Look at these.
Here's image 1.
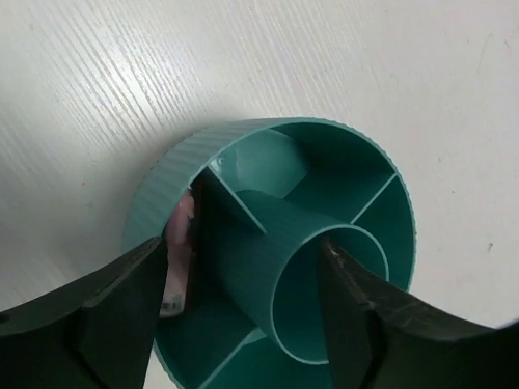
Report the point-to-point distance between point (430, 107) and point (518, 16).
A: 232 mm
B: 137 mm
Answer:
B
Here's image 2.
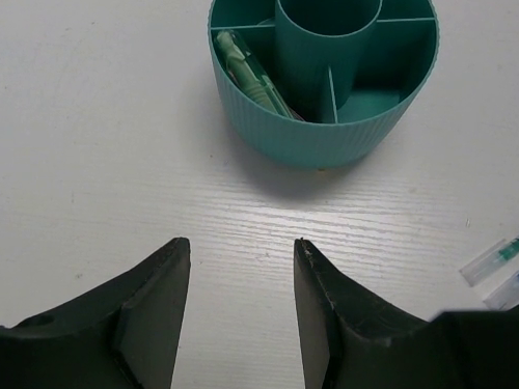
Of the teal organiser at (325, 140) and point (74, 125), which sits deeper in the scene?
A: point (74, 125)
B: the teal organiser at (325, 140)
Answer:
A
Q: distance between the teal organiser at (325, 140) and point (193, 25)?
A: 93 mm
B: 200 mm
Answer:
B
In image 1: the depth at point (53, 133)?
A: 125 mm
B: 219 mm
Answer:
B
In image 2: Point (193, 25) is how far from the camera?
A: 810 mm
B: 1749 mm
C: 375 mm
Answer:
C
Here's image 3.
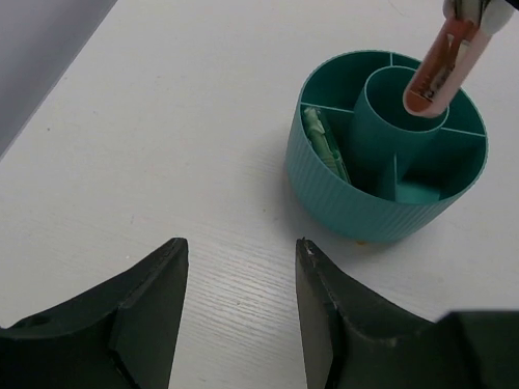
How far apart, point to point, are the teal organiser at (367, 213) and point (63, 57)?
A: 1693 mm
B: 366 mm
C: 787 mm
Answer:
B
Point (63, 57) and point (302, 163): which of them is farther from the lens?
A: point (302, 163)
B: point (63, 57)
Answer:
B
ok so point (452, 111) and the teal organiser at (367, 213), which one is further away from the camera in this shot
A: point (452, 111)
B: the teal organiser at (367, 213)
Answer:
A
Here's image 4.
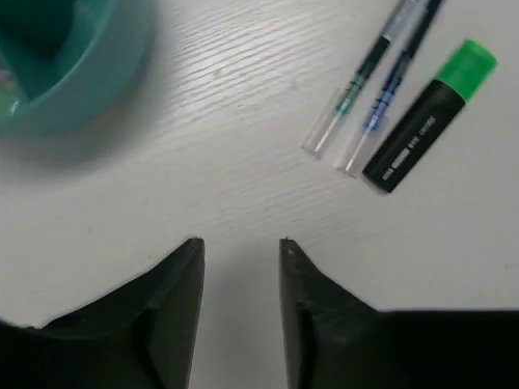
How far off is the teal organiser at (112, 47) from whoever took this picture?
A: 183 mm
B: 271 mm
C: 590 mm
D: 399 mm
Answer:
A
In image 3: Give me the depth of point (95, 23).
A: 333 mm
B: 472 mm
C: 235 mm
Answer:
B
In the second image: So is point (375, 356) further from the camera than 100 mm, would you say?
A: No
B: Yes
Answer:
A
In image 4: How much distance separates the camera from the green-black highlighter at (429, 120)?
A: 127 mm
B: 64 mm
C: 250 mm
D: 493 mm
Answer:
C
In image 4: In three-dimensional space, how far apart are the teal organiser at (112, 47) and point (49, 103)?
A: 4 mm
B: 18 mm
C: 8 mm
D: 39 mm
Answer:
D
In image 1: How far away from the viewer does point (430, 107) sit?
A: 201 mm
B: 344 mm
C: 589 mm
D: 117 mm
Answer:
B
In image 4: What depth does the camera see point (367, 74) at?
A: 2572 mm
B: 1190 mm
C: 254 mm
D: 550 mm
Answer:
C
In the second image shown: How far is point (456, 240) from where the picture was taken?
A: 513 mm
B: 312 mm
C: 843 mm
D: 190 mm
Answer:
B
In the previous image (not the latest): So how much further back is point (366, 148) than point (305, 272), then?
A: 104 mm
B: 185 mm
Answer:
B
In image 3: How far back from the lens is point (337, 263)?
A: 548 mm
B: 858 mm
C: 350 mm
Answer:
C
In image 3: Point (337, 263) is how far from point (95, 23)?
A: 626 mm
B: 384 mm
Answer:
B
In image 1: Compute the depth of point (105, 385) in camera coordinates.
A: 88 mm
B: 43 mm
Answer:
A
